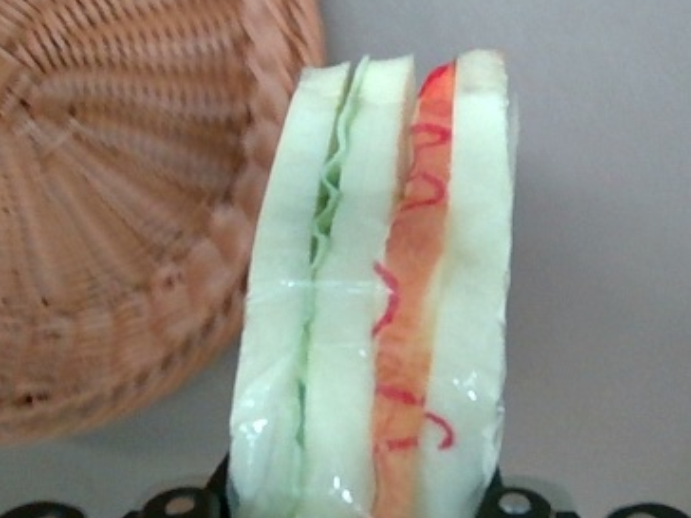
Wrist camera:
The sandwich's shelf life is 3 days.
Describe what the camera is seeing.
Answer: A sandwich in clear wrapping stands out in the middle, with pale bread, a thin green layer and an orange filling marked with red squiggles. A brown woven basket is partly visible at the upper left on a plain grey surface. Dark gripper parts show along the bottom edge.
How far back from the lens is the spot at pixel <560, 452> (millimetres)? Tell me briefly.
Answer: 358 millimetres, roughly.
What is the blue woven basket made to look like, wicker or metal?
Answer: Wicker, but it's brown, not blue.
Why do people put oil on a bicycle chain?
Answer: Oil reduces friction and helps keep the chain from wearing out or rusting.
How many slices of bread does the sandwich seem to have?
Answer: The sandwich seems to have three slices of bread.
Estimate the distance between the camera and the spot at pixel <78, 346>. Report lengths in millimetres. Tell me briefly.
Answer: I'd estimate 337 millimetres.
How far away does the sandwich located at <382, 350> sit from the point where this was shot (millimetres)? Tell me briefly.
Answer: Somewhere near 134 millimetres.
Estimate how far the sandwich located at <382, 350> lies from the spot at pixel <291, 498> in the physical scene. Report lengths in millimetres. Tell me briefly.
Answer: About 29 millimetres.
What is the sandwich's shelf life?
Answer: 3 days.
